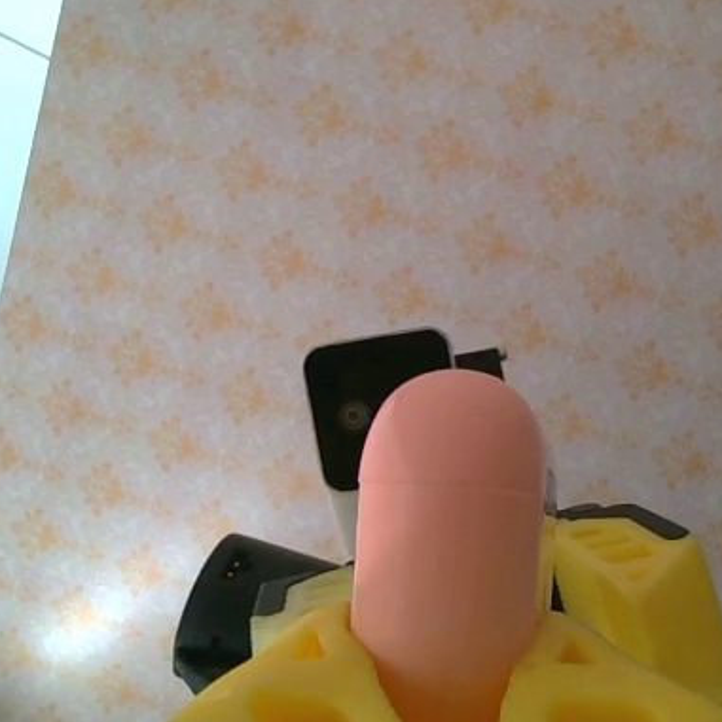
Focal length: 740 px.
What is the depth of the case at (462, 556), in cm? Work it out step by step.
Actual span ≈ 2.1 cm
Edges: (356, 551), (538, 561)
Span in the image = √((538 - 356)² + (561 - 551)²) = 182 px
Distance from the camera = focal length · actual span / span in the image = 740 · 2.1 / 182 = 8.5 cm
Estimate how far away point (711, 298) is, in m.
0.70
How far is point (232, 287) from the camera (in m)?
0.74
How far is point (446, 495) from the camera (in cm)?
7.9
